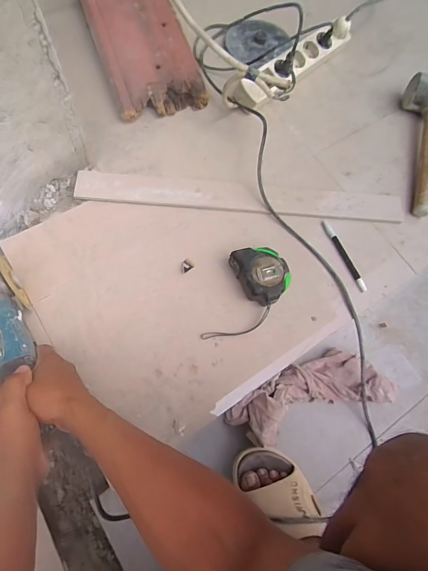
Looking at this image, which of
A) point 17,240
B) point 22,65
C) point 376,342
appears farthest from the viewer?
point 376,342

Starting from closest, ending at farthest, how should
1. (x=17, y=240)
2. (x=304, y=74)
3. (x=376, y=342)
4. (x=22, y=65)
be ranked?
(x=22, y=65) → (x=17, y=240) → (x=376, y=342) → (x=304, y=74)

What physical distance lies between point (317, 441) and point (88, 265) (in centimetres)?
48.9

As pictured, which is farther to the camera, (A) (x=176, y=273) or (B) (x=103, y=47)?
(B) (x=103, y=47)

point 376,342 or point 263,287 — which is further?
point 376,342

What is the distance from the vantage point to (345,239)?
59.1cm

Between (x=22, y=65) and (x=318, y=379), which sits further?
(x=318, y=379)

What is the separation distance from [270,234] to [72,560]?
62.9 cm

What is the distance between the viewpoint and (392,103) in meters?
0.706

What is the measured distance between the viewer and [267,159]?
64.1cm

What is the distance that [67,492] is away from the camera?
57.2 centimetres

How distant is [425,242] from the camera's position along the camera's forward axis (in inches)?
23.79

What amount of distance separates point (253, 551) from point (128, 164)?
59.4 cm

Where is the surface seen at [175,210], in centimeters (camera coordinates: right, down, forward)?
(-6.7, -13.0, 59.3)

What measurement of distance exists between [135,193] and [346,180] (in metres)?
0.387

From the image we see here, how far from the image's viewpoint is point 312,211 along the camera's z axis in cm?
60.5

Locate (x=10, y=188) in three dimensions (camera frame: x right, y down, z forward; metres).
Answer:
(-0.331, -0.158, 0.551)

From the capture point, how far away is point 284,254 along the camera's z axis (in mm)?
577

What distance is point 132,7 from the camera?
0.683 meters

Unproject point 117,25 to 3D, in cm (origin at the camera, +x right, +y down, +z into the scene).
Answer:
(-18.9, -51.2, 66.8)

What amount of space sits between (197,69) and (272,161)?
0.791 ft

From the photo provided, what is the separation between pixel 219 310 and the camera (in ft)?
1.780

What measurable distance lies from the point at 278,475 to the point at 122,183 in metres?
0.546
